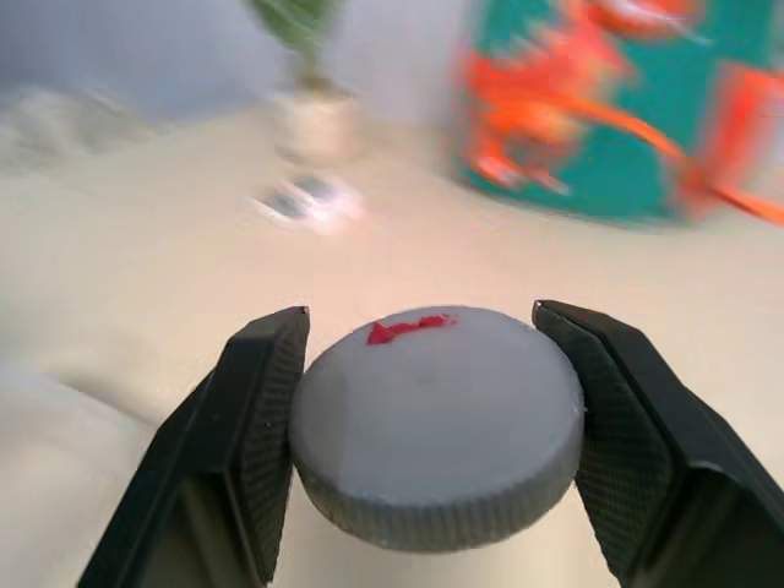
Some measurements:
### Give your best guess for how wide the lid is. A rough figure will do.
That'd be about 43 millimeters.

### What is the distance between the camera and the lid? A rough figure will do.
Roughly 69 millimeters from the viewpoint.

